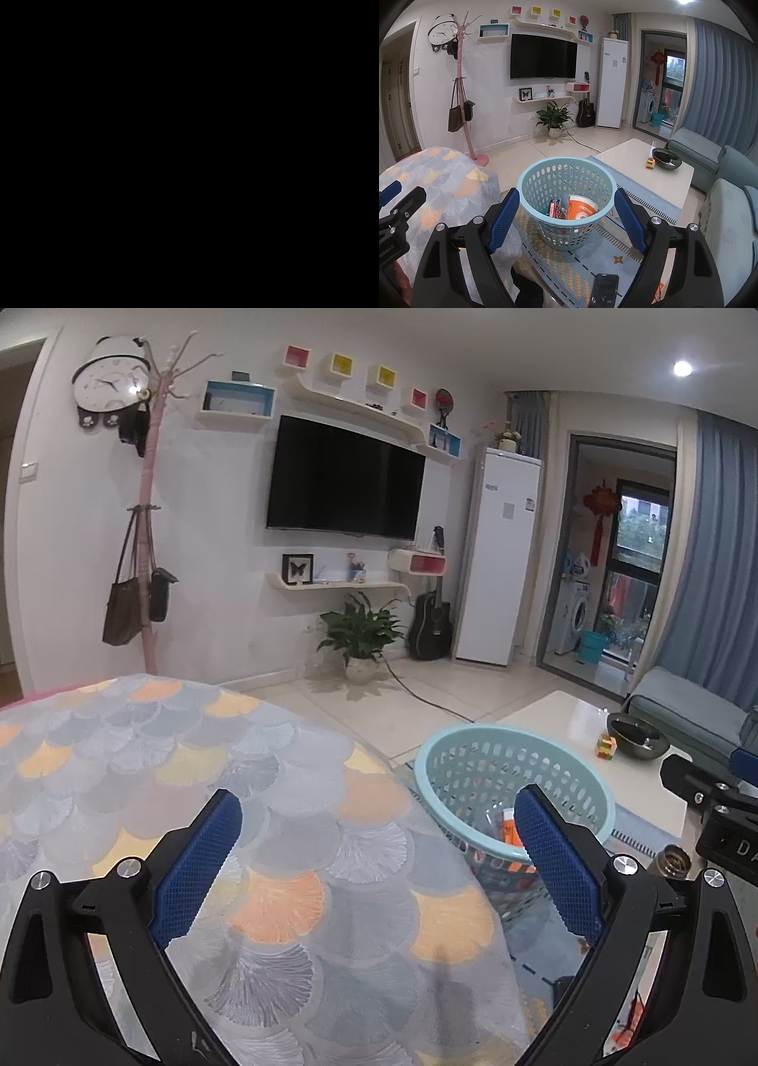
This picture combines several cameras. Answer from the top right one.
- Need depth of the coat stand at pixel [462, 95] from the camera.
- 110.0 cm
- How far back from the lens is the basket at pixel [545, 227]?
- 33.6 cm
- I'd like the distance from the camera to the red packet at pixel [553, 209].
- 42.5 cm
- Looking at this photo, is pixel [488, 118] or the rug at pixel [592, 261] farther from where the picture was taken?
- pixel [488, 118]
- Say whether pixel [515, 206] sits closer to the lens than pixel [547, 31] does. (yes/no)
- yes
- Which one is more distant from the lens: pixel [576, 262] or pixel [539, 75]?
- pixel [539, 75]
